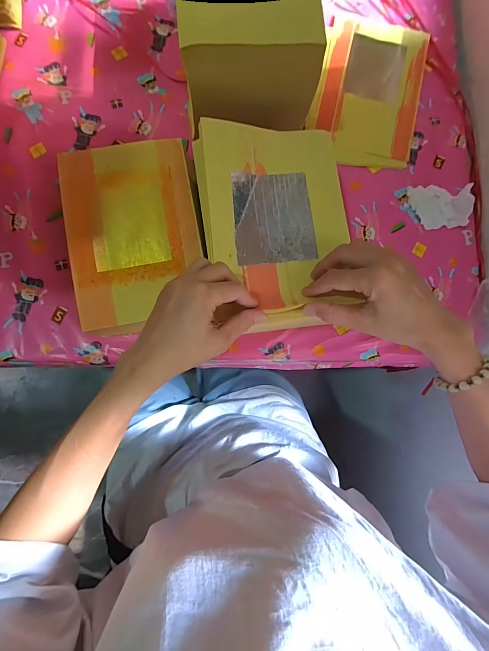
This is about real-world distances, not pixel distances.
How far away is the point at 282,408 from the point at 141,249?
36.3cm

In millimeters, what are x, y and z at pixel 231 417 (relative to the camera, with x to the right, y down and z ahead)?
(-24, 164, 561)

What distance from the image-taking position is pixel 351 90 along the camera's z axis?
1.652 feet

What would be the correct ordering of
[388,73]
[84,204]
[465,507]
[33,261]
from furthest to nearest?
[388,73] → [33,261] → [84,204] → [465,507]

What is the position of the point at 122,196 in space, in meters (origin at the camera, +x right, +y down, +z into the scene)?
(-0.154, -0.164, 0.399)

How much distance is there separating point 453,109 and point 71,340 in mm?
692

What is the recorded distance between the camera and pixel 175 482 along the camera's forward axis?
43.4 centimetres

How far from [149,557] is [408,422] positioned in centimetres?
60.3

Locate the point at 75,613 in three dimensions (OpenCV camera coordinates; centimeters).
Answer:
(-13.8, 23.5, 25.8)

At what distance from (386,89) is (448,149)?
14.0 cm

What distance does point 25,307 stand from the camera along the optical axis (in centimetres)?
42.1

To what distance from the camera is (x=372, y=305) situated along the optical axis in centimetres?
29.5

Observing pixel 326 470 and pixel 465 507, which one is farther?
pixel 326 470

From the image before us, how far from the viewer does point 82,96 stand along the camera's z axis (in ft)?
1.537

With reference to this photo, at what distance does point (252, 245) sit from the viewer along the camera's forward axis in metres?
0.358

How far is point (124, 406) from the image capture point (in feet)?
0.892

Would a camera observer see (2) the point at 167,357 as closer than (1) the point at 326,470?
Yes

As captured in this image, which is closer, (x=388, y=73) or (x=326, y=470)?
(x=326, y=470)

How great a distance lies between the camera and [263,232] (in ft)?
1.184

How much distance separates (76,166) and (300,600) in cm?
48.7

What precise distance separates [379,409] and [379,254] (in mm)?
595

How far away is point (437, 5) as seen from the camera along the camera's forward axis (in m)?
0.538

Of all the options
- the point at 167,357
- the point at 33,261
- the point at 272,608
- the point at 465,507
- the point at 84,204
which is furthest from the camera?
the point at 33,261
